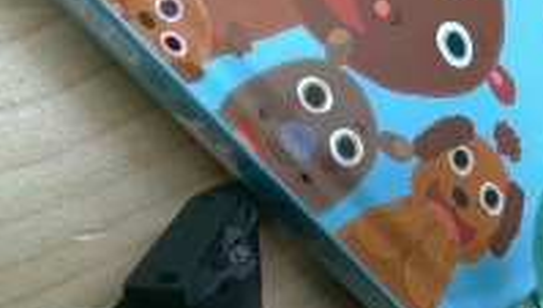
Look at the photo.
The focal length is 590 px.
* **the spot at (446, 118) depth from viewpoint:** 9.4 cm.
* **lens-to-spot at (457, 47) distance:** 9.9 cm.
* **viewer distance to the spot at (225, 4):** 8.2 cm.
* **nearest to cam (the spot at (118, 12)|the spot at (1, 12)):** The spot at (118, 12).
* **the spot at (170, 197) distance from lens:** 9.9 cm.
* **the spot at (34, 164) z distance from camera:** 9.3 cm.
* **distance between the spot at (1, 12) and the spot at (446, 118):** 6.9 cm.
